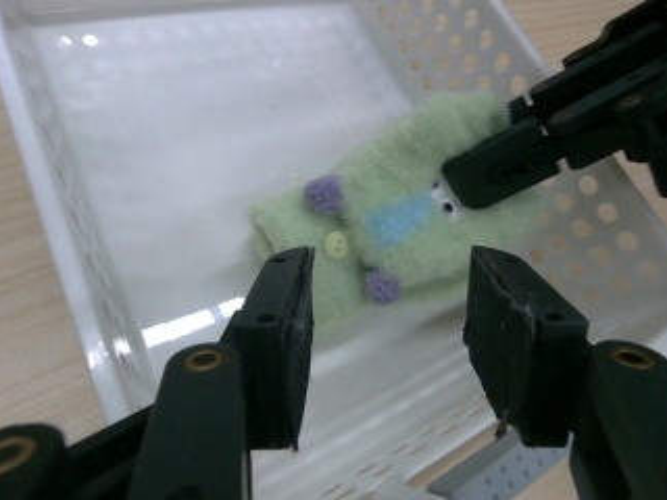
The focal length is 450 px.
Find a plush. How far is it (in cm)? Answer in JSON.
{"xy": [376, 213], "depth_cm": 17.9}
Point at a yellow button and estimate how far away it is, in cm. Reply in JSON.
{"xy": [336, 240], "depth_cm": 18.3}
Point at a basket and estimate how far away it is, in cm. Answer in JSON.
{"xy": [188, 103], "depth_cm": 23.8}
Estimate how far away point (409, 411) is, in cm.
20.7
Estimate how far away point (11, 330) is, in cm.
17.1
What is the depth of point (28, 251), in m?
0.185
